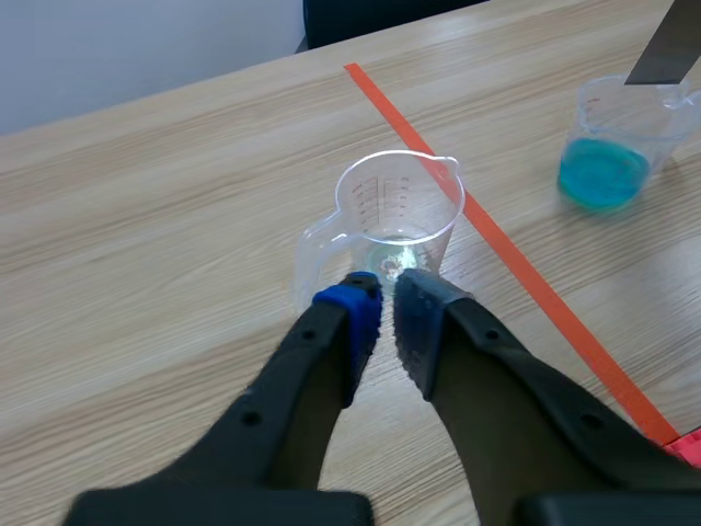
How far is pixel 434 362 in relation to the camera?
0.088 meters

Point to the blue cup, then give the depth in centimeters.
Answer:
(608, 144), 35.5 centimeters

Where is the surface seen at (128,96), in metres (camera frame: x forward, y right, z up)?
(0.934, -0.493, 0.383)

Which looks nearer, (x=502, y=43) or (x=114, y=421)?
(x=114, y=421)

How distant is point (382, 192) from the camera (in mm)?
362

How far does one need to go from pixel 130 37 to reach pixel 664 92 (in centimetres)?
98.1

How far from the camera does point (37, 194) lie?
466mm

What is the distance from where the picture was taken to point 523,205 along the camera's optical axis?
16.29 inches

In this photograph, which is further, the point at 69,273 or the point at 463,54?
the point at 463,54

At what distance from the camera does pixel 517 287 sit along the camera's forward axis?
0.362 meters

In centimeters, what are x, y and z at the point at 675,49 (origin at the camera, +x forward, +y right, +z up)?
(30.7, 23.1, 16.0)

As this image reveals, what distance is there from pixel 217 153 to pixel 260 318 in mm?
227

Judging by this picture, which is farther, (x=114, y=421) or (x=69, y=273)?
(x=69, y=273)

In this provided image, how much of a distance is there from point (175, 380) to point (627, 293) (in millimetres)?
370

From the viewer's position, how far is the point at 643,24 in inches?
23.22

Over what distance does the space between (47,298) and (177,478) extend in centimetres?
42.6

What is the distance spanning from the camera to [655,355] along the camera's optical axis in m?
0.321

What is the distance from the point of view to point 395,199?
14.54 inches
